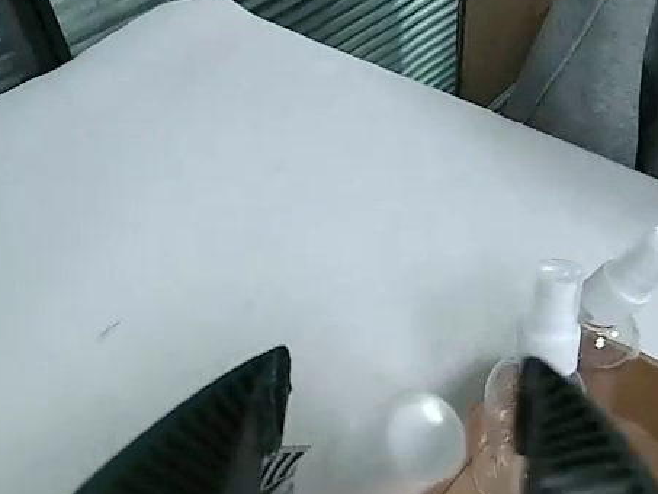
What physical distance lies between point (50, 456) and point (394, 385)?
0.194 meters

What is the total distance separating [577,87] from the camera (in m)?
0.486

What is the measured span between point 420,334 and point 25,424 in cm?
23.3

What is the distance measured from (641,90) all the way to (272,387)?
1.391 ft

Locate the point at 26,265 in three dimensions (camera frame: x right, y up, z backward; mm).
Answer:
(-208, -13, -457)

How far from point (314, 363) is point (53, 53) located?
0.448 meters

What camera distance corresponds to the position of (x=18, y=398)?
385 millimetres

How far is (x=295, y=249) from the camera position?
0.447 metres

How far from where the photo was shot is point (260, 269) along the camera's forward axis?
438 millimetres

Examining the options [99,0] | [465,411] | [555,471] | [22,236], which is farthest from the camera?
[99,0]

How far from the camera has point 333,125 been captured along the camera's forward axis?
0.531 meters

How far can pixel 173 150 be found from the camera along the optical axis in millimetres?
529

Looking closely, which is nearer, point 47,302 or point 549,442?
point 549,442

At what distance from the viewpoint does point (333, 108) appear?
0.547m

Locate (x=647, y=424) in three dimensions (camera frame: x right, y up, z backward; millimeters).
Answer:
(161, -90, -327)

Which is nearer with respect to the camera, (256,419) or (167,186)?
(256,419)

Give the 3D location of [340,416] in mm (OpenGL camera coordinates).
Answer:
(6, -95, -363)

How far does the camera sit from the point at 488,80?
1.091 metres

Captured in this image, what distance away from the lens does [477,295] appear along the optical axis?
409 millimetres

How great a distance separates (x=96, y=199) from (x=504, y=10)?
0.764m

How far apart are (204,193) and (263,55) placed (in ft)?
0.602

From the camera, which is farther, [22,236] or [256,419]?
[22,236]

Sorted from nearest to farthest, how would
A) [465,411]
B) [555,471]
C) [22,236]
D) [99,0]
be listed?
1. [555,471]
2. [465,411]
3. [22,236]
4. [99,0]
